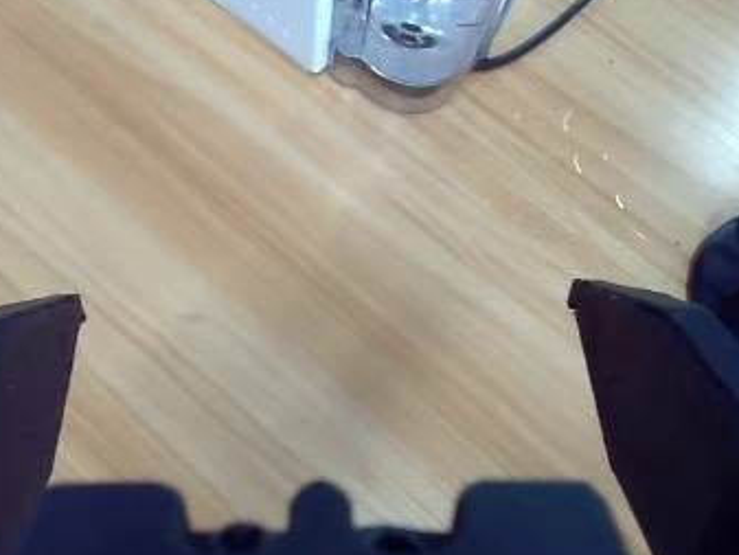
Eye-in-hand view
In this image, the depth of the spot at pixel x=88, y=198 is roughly 0.344m.
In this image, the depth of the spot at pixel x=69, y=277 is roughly 0.328m.
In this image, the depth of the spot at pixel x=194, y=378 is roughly 0.318m.
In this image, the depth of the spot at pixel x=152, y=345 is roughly 0.321m.
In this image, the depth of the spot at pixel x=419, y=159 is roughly 0.376m.
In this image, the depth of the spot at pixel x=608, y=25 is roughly 0.422m.
